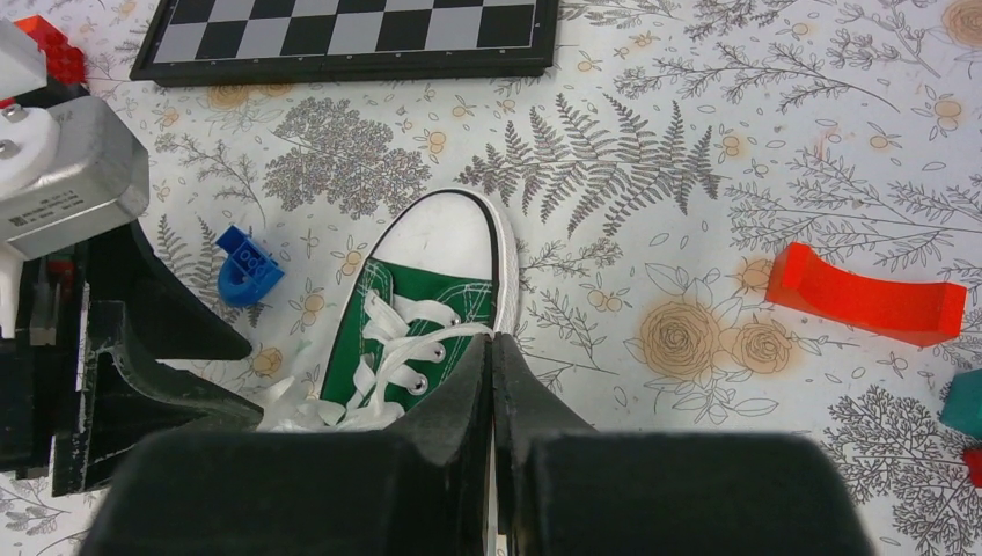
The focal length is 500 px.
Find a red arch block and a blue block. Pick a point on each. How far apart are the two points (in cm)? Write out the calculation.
Red arch block: at (908, 312), depth ≈ 23.5 cm
Blue block: at (250, 272), depth ≈ 30.3 cm
Offset in the image plane ≈ 34.5 cm
Depth offset = 30.3 − 23.5 = 6.8 cm
Distance = √(offset in the image plane² + depth offset²) = √(34.5² + 6.8²) = 35.2 cm
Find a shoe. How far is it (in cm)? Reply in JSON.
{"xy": [434, 292], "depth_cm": 24.8}
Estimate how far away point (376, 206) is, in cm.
32.3
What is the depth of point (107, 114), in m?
0.16
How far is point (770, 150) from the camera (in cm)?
29.0
